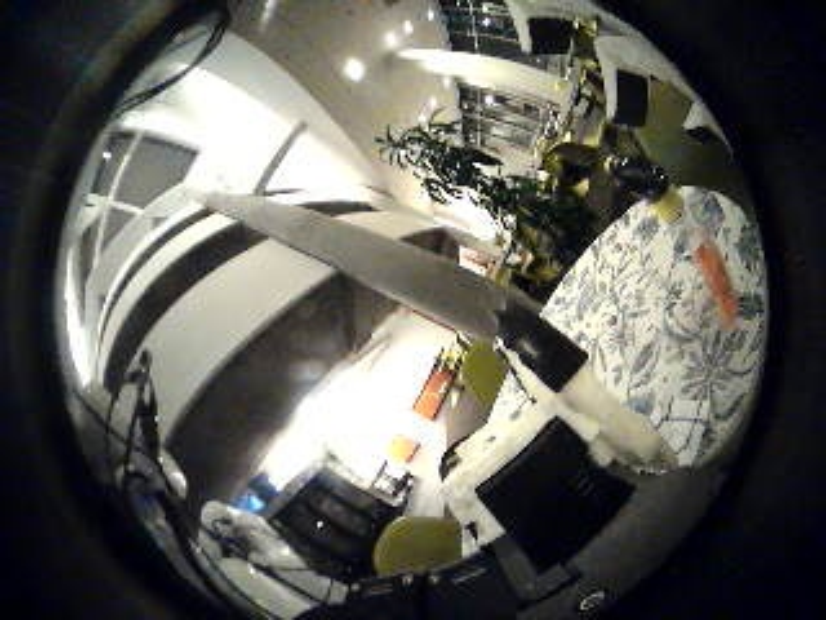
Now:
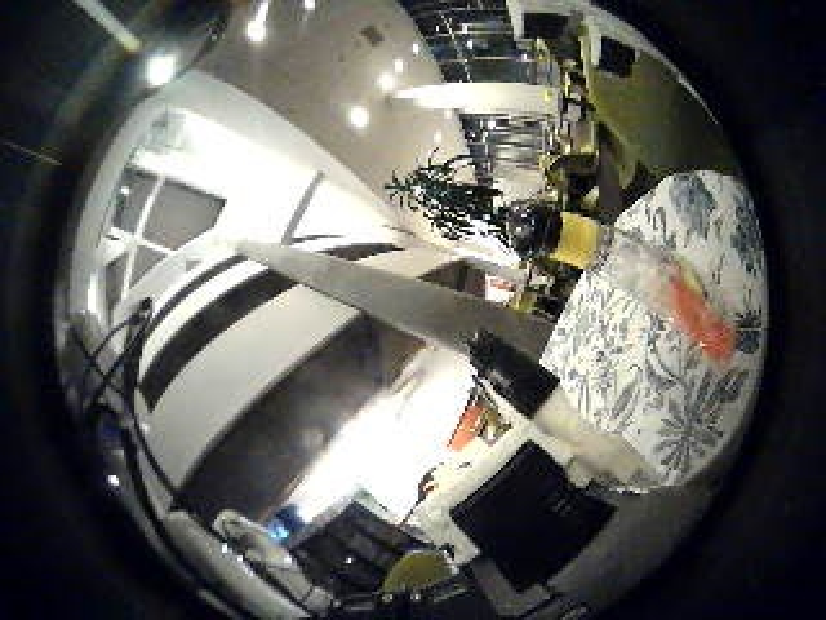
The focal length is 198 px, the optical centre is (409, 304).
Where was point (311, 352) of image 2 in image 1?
[284, 310]
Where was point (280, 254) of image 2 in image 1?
[253, 207]
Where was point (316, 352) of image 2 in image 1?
[289, 310]
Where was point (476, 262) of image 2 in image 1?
[453, 232]
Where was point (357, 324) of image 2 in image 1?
[332, 282]
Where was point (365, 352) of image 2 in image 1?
[338, 312]
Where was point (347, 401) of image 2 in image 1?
[318, 363]
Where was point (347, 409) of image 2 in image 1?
[318, 372]
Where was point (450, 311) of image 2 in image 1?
[432, 275]
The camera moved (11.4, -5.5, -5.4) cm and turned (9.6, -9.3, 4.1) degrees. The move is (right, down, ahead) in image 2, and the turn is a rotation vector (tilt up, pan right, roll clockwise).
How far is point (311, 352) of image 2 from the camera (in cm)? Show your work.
Match in image 1: (284, 310)
Lens distortion: too large to triangulate
Estimated depth ≈ 182.1 cm
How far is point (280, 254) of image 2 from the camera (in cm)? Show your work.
Match in image 1: (253, 207)
Lens distortion: too large to triangulate
Estimated depth ≈ 303.2 cm
